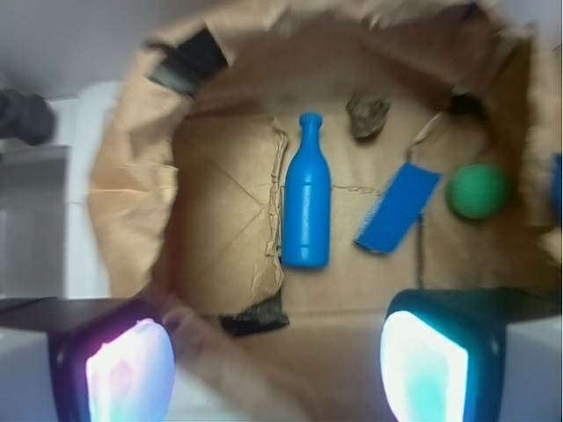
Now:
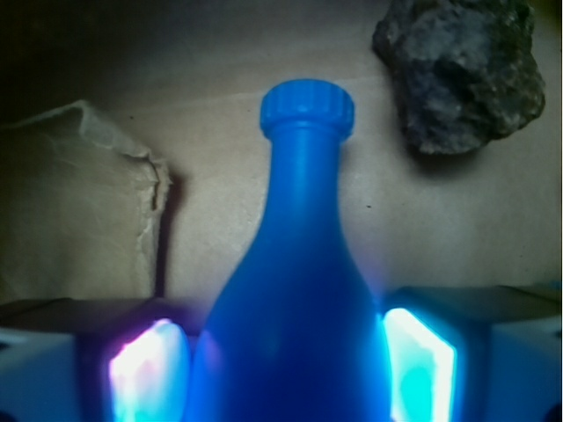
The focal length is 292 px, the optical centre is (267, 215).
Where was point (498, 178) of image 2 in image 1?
[380, 147]
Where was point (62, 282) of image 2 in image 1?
[246, 169]
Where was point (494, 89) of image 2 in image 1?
[370, 122]
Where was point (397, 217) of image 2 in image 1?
[350, 156]
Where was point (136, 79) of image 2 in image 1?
[273, 108]
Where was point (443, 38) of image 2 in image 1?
[360, 111]
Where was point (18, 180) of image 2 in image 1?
[231, 135]
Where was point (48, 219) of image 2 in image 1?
[242, 148]
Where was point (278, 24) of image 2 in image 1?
[319, 97]
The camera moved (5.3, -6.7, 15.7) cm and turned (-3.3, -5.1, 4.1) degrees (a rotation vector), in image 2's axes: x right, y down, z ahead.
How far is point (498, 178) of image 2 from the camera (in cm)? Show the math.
Match in image 1: (380, 147)
Lens distortion: too large to triangulate
Depth by eye ~ 6.5 cm
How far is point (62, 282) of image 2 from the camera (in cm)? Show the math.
Match in image 1: (246, 169)
Lens distortion: too large to triangulate
Depth by eye ~ 7.1 cm
